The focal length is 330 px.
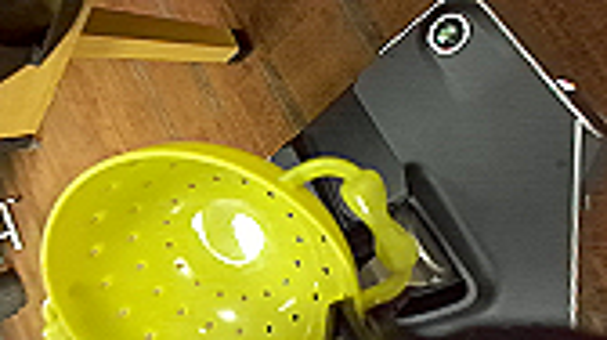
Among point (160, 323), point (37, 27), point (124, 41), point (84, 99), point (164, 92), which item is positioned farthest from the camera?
point (84, 99)

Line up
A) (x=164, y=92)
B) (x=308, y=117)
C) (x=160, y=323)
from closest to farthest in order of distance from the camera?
(x=160, y=323)
(x=308, y=117)
(x=164, y=92)

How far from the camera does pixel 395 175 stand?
22.98 inches

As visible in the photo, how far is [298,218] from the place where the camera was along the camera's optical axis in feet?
0.475

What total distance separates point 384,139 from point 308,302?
474mm

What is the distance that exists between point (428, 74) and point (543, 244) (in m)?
0.285

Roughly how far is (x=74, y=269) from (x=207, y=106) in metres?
1.152

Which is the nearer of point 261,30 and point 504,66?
point 504,66

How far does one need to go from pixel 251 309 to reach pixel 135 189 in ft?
0.250

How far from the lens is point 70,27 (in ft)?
1.101

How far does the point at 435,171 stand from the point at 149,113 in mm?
1336

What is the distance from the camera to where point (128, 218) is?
14.7 centimetres

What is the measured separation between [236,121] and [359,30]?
1.740ft

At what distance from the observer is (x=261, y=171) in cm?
12.5

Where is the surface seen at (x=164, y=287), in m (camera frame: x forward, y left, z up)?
(0.154, 0.065, -0.056)

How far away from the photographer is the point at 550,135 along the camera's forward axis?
1.376 ft

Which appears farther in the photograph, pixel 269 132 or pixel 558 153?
pixel 269 132

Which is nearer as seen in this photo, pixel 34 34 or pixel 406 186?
pixel 34 34

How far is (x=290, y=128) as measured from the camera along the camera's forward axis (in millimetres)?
1031

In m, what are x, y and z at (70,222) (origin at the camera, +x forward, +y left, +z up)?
(0.134, 0.096, -0.022)

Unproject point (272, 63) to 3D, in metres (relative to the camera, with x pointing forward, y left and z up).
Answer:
(1.010, 0.094, 0.329)

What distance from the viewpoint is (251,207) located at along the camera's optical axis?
153mm

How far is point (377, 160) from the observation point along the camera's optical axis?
0.601m
